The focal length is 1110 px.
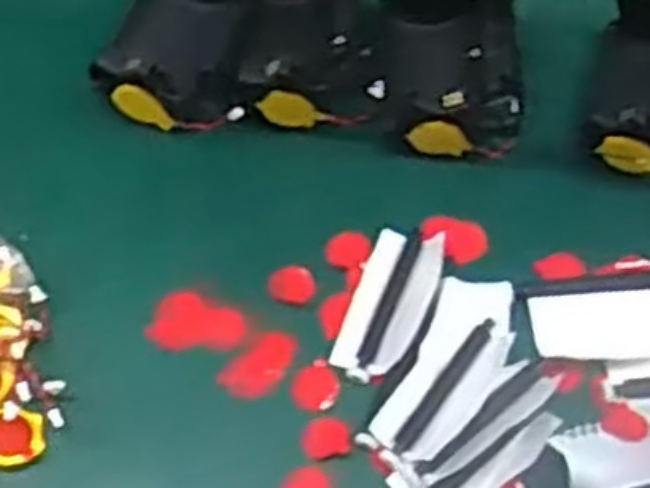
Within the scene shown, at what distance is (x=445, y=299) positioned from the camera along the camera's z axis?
15.55 inches

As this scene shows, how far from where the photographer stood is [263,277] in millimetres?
405

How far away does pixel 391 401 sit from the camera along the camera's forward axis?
377mm

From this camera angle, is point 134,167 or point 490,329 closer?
point 490,329

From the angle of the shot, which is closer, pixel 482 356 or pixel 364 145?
pixel 482 356

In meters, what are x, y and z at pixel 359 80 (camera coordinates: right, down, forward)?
(0.013, -0.063, 0.423)

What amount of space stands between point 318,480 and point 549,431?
79 mm

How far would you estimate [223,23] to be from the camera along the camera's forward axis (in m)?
0.43

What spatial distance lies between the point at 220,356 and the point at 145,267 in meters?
0.05

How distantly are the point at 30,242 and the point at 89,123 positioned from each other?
0.06m

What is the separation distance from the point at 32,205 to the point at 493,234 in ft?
0.57

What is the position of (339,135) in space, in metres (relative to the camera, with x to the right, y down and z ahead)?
(0.006, -0.042, 0.436)

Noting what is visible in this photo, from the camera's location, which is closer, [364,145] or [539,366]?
[539,366]

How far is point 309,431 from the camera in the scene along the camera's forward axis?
0.38 m

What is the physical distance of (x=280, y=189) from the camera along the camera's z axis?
0.42 meters

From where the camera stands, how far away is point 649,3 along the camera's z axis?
0.43 metres

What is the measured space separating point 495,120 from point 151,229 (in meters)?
0.14

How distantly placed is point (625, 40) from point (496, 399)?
6.52 inches

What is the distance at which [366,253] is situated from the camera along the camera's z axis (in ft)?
1.34

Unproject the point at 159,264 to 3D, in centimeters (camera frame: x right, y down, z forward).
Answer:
(-6.0, 0.8, 40.8)

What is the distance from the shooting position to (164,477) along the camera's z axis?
36.9 centimetres
